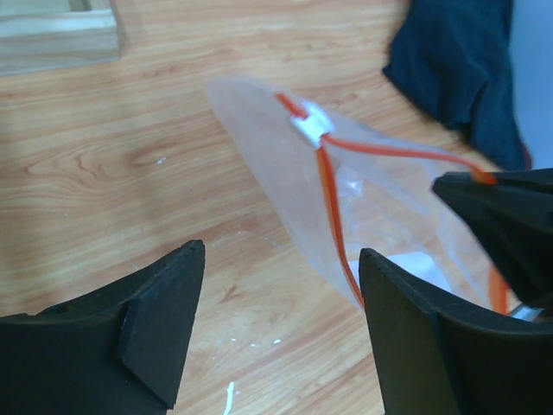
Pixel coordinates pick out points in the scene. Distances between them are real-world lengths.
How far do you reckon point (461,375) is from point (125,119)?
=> Best guess: 34.2 centimetres.
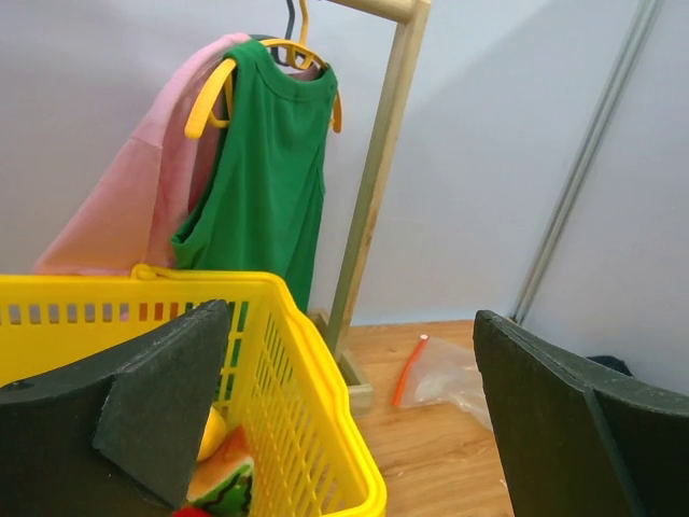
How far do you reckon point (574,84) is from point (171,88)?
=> Best guess: 84.3 centimetres.
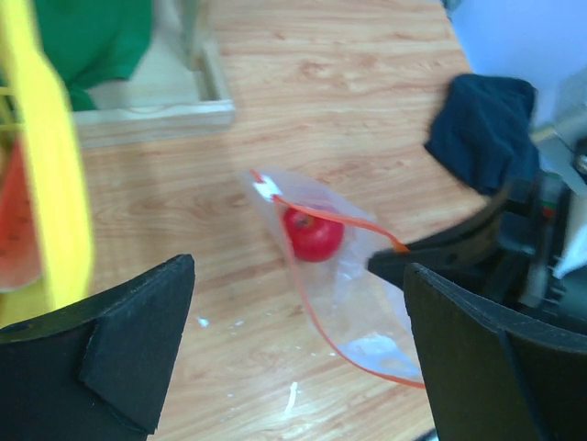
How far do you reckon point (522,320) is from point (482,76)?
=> Best guess: 72.1 centimetres.
